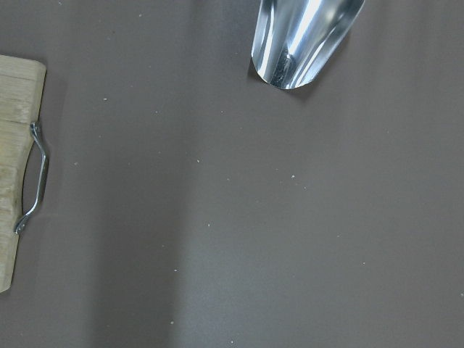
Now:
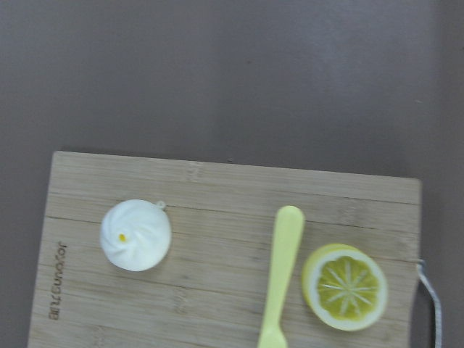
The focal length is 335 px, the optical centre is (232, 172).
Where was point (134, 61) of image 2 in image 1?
out of view
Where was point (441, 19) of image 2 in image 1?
out of view
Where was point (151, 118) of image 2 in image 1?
out of view
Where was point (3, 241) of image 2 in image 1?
out of view
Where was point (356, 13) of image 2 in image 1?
out of view
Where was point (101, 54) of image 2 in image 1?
out of view
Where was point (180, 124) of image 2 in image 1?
out of view
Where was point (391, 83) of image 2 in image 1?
out of view
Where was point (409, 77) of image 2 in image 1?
out of view
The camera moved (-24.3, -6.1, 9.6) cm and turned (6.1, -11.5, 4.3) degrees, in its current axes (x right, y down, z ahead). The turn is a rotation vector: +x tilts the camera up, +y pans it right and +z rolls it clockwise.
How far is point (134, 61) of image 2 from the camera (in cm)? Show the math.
Same point in image 1: out of view, so can't triangulate
Depth ≈ 35.4 cm
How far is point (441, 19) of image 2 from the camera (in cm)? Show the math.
Same point in image 1: out of view, so can't triangulate
Depth ≈ 30.4 cm
